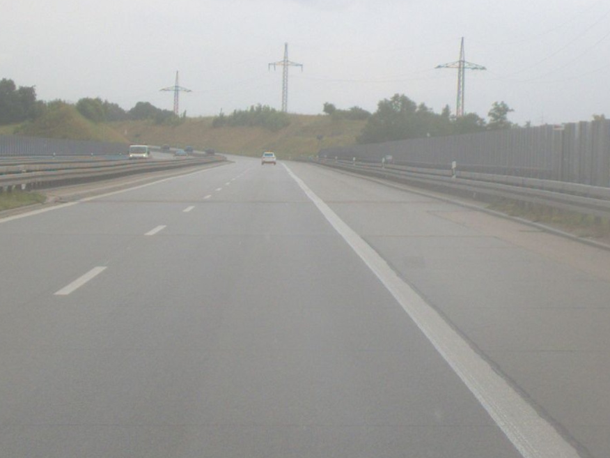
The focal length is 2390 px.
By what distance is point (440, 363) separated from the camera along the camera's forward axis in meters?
17.0

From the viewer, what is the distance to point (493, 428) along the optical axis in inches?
516

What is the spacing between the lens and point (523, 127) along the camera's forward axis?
3111 inches

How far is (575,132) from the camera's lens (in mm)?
64413

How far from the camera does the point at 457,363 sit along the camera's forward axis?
16997 millimetres

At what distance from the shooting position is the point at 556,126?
67.7m
